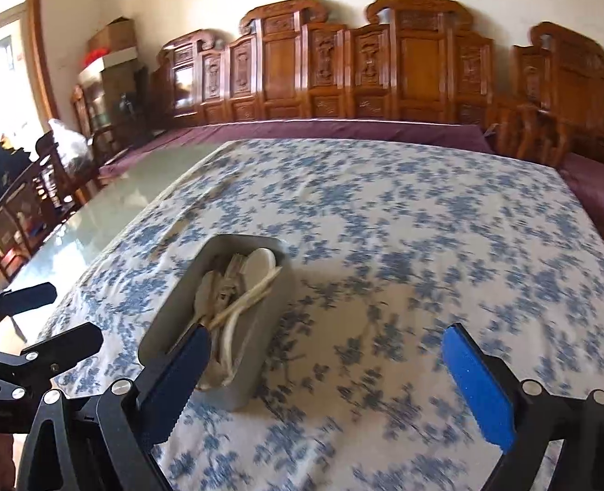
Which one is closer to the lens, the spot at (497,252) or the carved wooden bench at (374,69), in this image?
spot at (497,252)

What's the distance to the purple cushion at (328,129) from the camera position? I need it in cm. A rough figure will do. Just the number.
115

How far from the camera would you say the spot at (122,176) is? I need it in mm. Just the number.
844

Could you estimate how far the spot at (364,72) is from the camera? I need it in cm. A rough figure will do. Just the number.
116

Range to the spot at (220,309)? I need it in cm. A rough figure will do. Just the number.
34

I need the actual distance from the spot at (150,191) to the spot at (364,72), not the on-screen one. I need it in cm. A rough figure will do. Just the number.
108

